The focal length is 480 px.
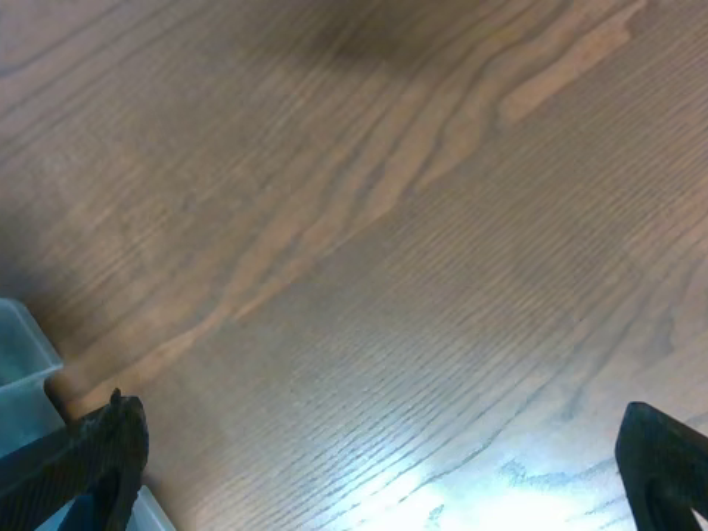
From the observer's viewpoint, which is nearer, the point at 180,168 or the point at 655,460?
the point at 655,460

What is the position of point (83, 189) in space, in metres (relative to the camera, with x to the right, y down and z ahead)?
(-0.192, -0.054, 0.350)

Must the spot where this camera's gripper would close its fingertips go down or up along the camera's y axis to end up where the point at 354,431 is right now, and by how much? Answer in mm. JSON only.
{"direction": "down", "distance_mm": 77}

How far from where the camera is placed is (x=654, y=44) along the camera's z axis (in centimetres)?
29.2

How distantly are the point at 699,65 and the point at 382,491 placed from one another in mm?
345

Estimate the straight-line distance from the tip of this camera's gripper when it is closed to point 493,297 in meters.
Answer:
0.231

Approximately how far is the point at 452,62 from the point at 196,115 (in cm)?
17.8

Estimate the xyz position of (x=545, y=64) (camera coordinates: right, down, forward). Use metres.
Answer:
(0.124, -0.131, 0.302)

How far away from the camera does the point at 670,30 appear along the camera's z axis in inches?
11.44

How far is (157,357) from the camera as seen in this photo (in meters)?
0.343

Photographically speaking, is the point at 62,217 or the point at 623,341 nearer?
the point at 623,341

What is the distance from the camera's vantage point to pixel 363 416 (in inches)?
12.66

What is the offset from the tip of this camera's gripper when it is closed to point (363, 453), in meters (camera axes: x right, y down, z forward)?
(0.002, 0.092, 0.227)

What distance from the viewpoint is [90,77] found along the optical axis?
0.348 metres

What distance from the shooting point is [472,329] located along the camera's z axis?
0.311 m

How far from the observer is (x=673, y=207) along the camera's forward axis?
0.292m

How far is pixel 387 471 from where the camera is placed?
320 millimetres

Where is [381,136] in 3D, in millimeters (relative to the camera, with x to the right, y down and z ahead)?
(19, -86, 318)

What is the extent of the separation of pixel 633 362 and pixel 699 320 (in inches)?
1.92

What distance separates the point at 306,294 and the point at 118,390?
15.2cm

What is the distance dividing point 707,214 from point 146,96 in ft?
1.256

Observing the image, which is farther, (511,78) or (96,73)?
(96,73)

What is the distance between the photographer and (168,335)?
1.120 feet

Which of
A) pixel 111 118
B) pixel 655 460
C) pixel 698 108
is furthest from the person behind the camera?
pixel 111 118

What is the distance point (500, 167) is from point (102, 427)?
278 millimetres

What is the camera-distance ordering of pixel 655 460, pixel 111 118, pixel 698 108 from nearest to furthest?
pixel 655 460, pixel 698 108, pixel 111 118

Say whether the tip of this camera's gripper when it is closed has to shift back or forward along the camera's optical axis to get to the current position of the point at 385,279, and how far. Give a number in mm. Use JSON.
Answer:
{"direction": "forward", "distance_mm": 224}
